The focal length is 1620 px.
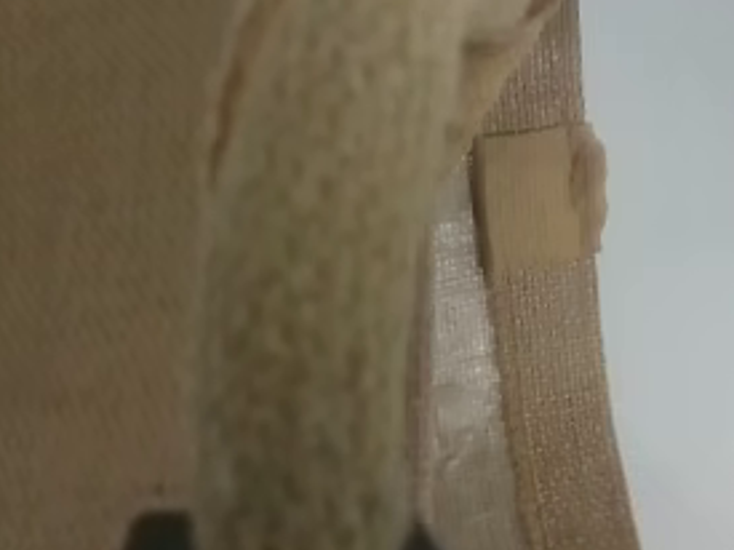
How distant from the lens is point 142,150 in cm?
41.7

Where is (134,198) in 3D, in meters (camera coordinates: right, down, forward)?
(-0.060, -0.020, 0.417)

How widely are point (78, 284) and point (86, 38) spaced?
65 mm

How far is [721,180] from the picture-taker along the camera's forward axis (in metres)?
0.540

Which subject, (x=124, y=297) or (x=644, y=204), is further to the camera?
(x=644, y=204)

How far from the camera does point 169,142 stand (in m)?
0.415

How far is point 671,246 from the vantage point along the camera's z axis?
1.738ft

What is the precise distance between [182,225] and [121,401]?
4.8 cm

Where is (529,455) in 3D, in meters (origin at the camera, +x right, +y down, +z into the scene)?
(0.047, 0.053, 0.487)

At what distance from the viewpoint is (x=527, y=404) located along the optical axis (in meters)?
0.490

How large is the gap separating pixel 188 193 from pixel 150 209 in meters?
0.011

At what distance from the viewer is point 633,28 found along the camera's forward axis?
1.781 ft

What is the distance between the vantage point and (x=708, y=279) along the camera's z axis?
20.91 inches

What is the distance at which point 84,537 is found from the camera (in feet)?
1.355

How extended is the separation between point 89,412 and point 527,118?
0.521 ft

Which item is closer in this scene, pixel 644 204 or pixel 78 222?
pixel 78 222

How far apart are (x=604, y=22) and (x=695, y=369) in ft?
0.381

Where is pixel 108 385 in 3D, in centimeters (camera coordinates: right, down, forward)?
(-6.7, 2.9, 41.6)

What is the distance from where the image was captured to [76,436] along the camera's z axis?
0.416 m
